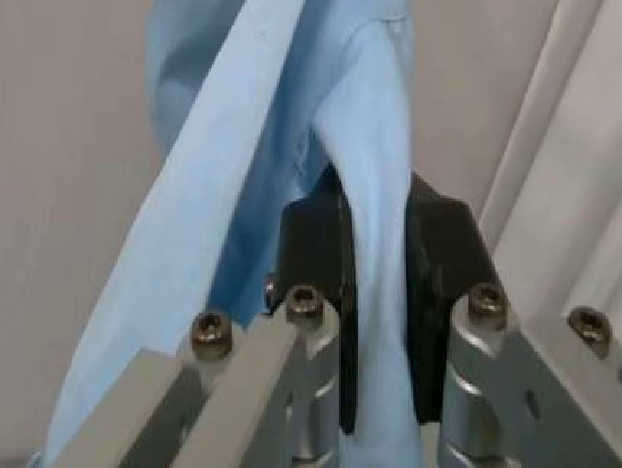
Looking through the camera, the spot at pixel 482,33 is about 59.5 centimetres away.
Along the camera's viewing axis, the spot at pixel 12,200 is 44.8 centimetres out.
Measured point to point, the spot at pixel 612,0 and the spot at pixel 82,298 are 68.7 centimetres apart.
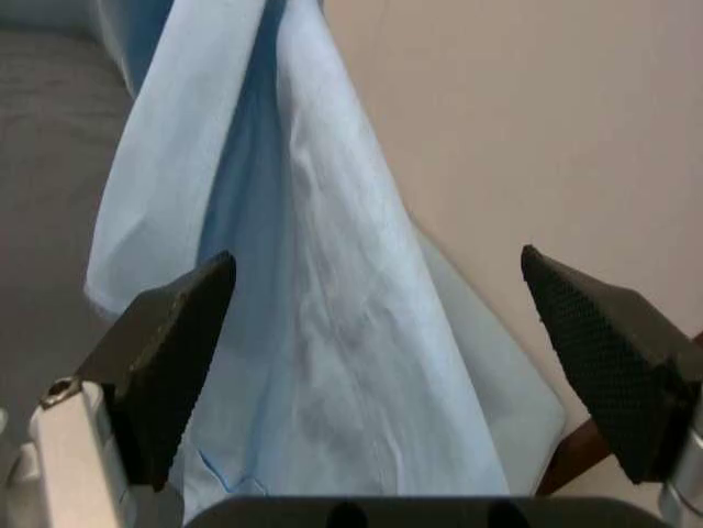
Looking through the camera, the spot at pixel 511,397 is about 65.3 centimetres away.
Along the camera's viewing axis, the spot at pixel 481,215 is 71.0 centimetres out.
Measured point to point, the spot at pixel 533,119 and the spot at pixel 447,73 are 17.3 centimetres apart.
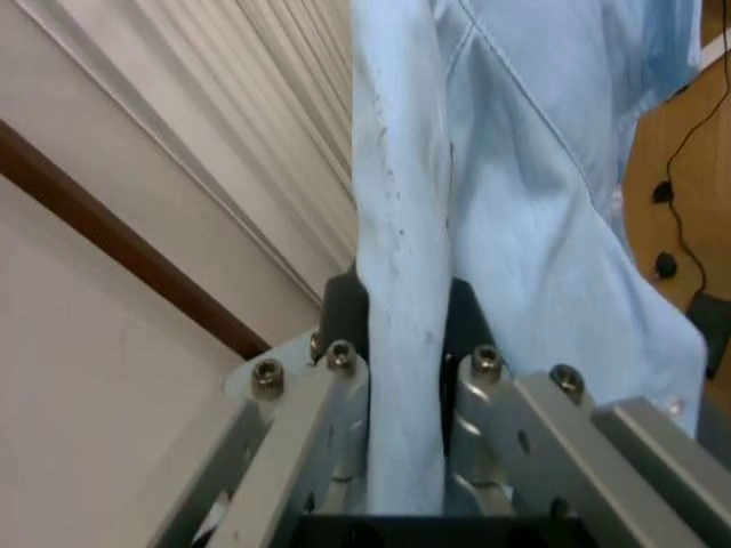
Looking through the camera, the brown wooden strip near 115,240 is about 60.7 centimetres away.
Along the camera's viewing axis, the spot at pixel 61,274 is 58.5 centimetres out.
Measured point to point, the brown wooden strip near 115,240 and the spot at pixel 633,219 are 139.3 centimetres apart.
